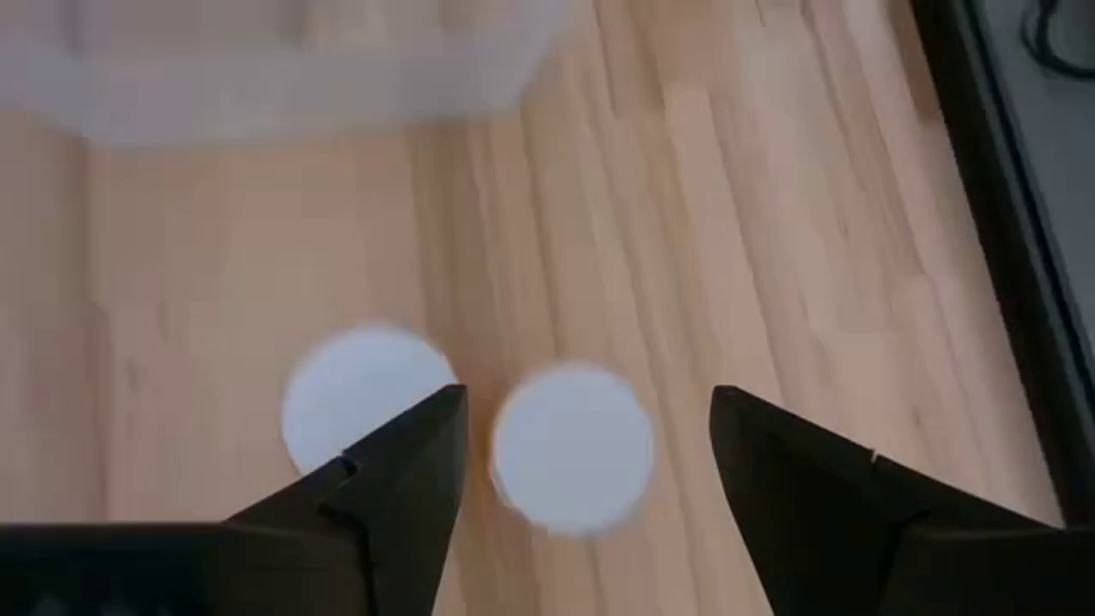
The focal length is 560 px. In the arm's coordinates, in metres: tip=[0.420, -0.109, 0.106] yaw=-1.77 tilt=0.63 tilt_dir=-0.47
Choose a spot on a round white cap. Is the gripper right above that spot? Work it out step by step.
Round white cap: at (572, 456)
Spot straight below the gripper: (554, 416)
Offset right in the picture ≈ 0.005 m
Offset up in the picture ≈ -0.010 m
Picture right, in the arm's axes = (cos(yaw), sin(yaw)) = (cos(-1.77), sin(-1.77)) = (-0.198, -0.980)
Picture up, in the arm's axes = (-sin(yaw), cos(yaw)) = (0.980, -0.198)
Move = offset right * picture right + offset up * picture up = 0.005 * (-0.198, -0.980) + (-0.010) * (0.980, -0.198) = (-0.011, -0.003) m
New position = tip + move = (0.420, -0.109) + (-0.011, -0.003) = (0.409, -0.112) m
Distance to move = sqrt((-0.011)^2 + (-0.003)^2) = 0.011 m
Lined up (within 0.02 m)? 0.011 < 0.02, so yes
